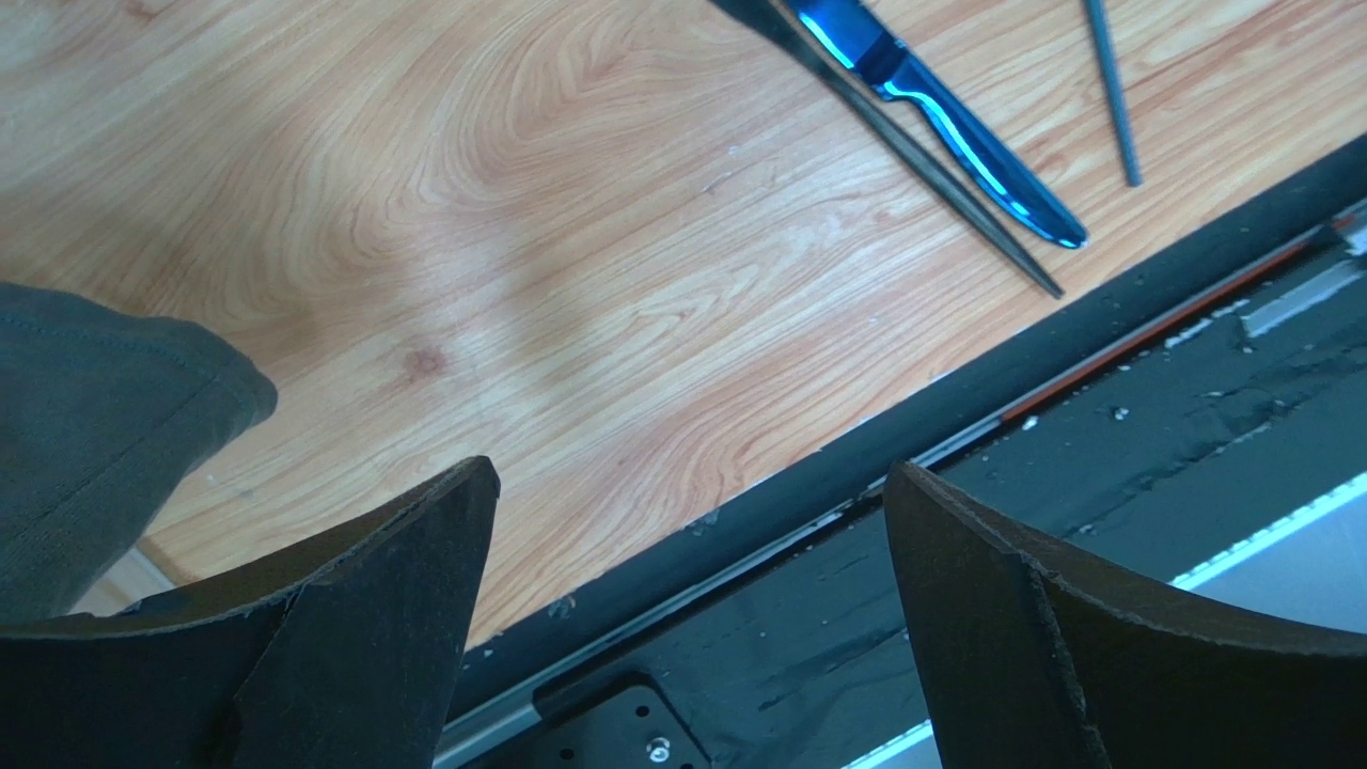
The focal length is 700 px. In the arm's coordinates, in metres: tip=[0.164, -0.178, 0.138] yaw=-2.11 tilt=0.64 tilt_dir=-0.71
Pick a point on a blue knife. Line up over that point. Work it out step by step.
Blue knife: pixel (894, 65)
Spot straight below the gripper: (649, 356)
Gap right in the image ≈ 0.089 m
Gap up in the image ≈ 0.109 m
Image right, in the arm's axes = (cos(yaw), sin(yaw)) = (cos(-2.11), sin(-2.11)) = (-0.513, -0.858)
Image up, in the arm's axes = (-sin(yaw), cos(yaw)) = (0.858, -0.513)
Move = gap right · image right + gap up · image up = 0.089 · (-0.513, -0.858) + 0.109 · (0.858, -0.513) = (0.048, -0.132) m
Goal = tip + move = (0.164, -0.178) + (0.048, -0.132) = (0.212, -0.310) m
Length of the move = √(0.048² + (-0.132)²) = 0.140 m
Already lined up (within 0.02 m)? 0.140 ≥ 0.02, so no
